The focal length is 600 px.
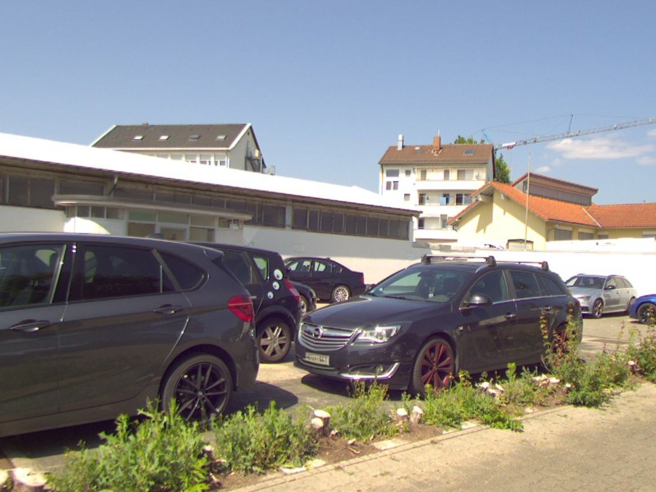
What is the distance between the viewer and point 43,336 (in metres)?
4.21

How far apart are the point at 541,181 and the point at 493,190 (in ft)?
14.6

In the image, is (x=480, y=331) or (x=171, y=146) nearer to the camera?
(x=480, y=331)

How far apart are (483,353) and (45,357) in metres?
4.77

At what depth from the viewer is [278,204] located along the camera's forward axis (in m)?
21.6

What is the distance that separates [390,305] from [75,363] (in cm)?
354

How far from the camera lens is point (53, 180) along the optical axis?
16.8m

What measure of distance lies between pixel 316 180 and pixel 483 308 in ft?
68.8

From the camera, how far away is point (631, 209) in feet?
168

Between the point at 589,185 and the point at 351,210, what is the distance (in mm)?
39976

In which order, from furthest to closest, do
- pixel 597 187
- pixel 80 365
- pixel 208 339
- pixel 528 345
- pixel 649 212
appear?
pixel 597 187
pixel 649 212
pixel 528 345
pixel 208 339
pixel 80 365

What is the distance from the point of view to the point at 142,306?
469 cm

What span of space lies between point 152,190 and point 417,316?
548 inches

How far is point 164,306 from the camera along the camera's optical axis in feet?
15.7

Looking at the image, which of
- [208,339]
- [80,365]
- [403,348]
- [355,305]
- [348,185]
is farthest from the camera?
[348,185]

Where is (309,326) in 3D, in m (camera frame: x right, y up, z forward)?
(-0.21, -0.86, 6.71)

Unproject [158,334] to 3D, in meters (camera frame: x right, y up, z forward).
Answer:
(-1.32, -0.67, 4.71)

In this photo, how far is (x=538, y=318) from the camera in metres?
7.79

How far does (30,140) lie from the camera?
63.1ft

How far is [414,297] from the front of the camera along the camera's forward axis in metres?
7.12

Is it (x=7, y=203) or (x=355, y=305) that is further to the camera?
(x=7, y=203)

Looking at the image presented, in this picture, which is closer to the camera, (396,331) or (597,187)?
(396,331)

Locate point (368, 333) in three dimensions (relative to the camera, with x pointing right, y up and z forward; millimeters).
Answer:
(432, -891, 6344)
